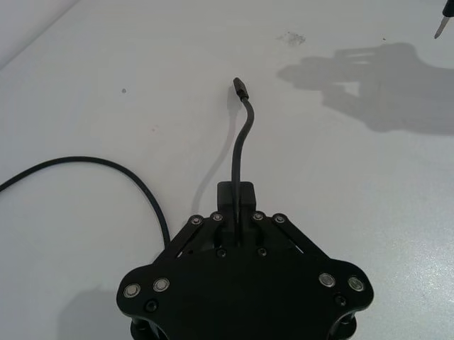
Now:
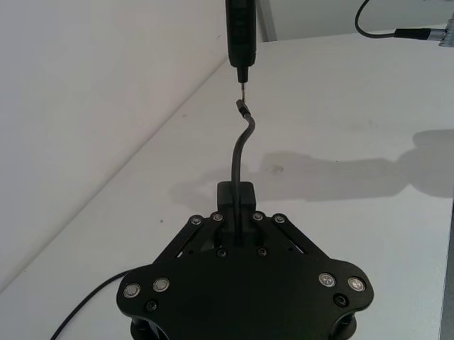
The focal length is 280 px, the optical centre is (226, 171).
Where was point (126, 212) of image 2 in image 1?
[81, 64]
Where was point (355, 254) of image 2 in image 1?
[393, 163]
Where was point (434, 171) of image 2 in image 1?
out of view
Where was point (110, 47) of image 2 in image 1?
out of view
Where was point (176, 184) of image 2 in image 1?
[154, 35]
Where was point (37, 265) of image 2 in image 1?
out of view
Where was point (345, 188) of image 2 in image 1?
[393, 74]
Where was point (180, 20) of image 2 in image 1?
out of view
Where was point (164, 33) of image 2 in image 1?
out of view
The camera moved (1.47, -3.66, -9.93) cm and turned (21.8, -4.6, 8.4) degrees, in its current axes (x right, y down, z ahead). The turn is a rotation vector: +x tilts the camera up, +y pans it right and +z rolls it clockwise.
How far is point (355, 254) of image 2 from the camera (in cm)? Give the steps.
In image 1: (393, 163)
Lens distortion: small
With the camera's turn undone = (393, 163) rotated by (-21.8, 4.6, -8.4) degrees = (439, 246)
Shift in x = 439 - 355 = 84 px
Pixels from centre = 439 - 226 = 213 px
Depth = (focal length * move right - pixels from centre * move ahead) / shift = (280 * 1.47 - 213 * (-9.93)) / 84 = (411.6 - (-2115.09)) / 84 = 2526.69 / 84 = 30.1 cm
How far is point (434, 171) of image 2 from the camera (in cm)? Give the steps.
In image 1: out of view, so can't triangulate
Depth by eye: about 34.7 cm
